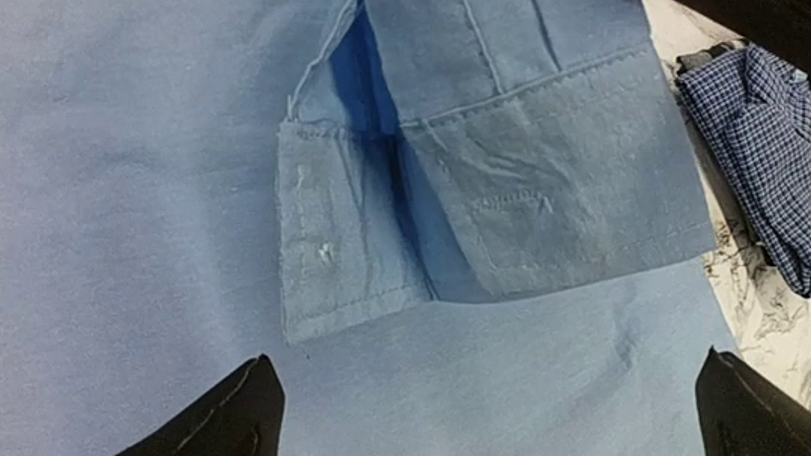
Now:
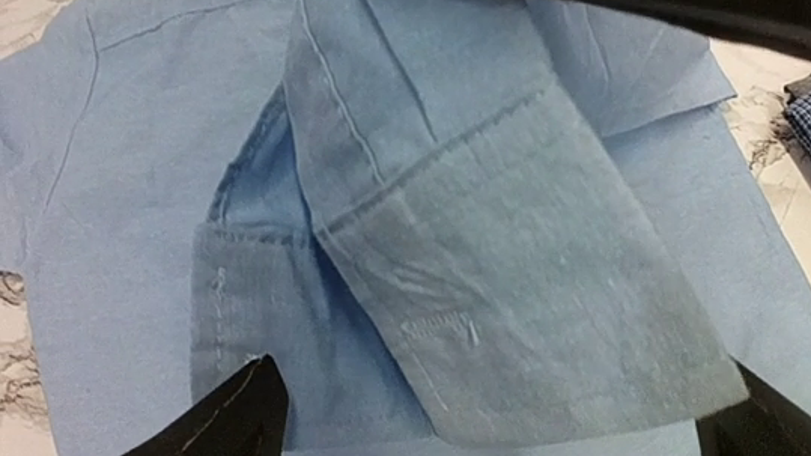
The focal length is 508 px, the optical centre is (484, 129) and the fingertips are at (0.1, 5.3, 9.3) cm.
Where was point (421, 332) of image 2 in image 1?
[489, 207]
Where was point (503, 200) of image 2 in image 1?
[603, 115]
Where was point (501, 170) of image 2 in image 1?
[607, 95]
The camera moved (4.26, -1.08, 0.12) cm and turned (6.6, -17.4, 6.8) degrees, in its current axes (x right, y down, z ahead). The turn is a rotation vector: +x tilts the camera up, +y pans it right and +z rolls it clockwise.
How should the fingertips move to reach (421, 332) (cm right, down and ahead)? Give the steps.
In image 1: (489, 207)
Lens distortion: small
Corrected for the turn = (489, 207) rotated by (-6.6, 17.4, -6.8) degrees = (665, 264)
Disparity in x = 665 - 421 = 244 px
Pixels from centre = 665 - 484 = 181 px
Depth = (focal length * move right - pixels from centre * move ahead) / disparity = (508 * 4.26 - 181 * 0.12) / 244 = (2164.08 - 21.72) / 244 = 2142.36 / 244 = 8.8 cm
Right of the camera: about -1.2 cm
Down from the camera: about 3.7 cm
Offset = (right, down, depth) - fingertips = (-1.2, 3.7, 8.8) - (0.1, 5.3, 9.3) = (-1.3, -1.6, -0.5) cm
Would the fingertips close on that exact spot? maybe
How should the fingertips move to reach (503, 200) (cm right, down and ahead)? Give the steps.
In image 1: (603, 115)
Lens distortion: small
Corrected for the turn = (603, 115) rotated by (-6.6, 17.4, -6.8) degrees = (785, 150)
Disparity in x = 785 - 503 = 282 px
Pixels from centre = 785 - 484 = 301 px
Depth = (focal length * move right - pixels from centre * move ahead) / disparity = (508 * 4.26 - 301 * 0.12) / 282 = (2164.08 - 36.12) / 282 = 2127.96 / 282 = 7.5 cm
Right of the camera = (x - centre x) * depth / focal length = (503 - 484) * 7.5 / 508 = 0.3 cm
Down from the camera = (y - centre y) * depth / focal length = (200 - 129) * 7.5 / 508 = 1.0 cm
Offset = (right, down, depth) - fingertips = (0.3, 1.0, 7.5) - (0.1, 5.3, 9.3) = (0.2, -4.3, -1.8) cm
Would the fingertips close on that exact spot? no
